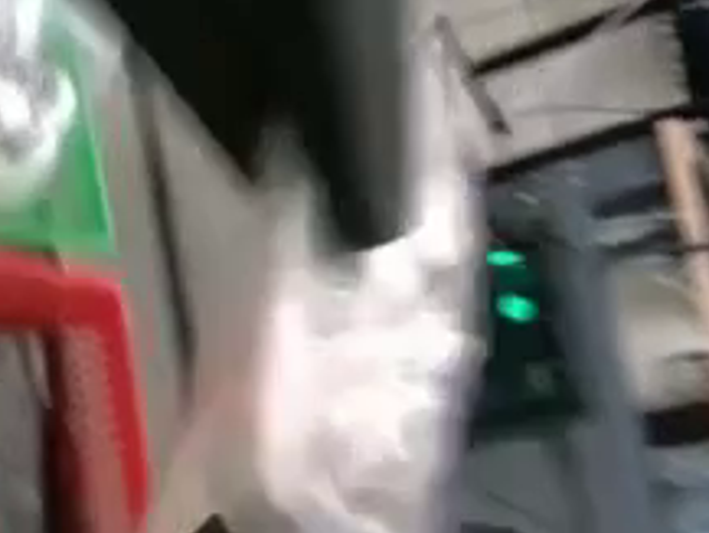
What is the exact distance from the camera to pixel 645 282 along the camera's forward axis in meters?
3.21

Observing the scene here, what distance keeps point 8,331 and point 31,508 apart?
7.0cm

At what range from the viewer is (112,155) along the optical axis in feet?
6.55

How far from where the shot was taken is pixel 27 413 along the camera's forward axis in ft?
1.28

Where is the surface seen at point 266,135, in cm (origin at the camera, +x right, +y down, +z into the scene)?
(-1.0, -1.4, 11.6)

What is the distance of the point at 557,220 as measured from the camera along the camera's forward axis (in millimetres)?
2930

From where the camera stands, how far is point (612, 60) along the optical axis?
3724 mm

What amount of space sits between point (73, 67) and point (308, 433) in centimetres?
33.6

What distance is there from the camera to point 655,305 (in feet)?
10.46

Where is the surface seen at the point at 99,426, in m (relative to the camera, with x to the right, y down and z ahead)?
(-0.102, 0.064, 0.409)

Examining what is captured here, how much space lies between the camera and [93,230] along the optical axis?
0.42m

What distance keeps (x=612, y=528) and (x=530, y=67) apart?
1.70m

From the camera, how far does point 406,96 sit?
11.8cm

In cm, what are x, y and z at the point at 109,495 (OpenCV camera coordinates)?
(-9.7, 9.0, 40.3)

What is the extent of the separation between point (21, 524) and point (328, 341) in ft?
0.96

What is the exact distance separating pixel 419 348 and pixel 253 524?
30 mm

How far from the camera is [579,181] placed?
3.31m
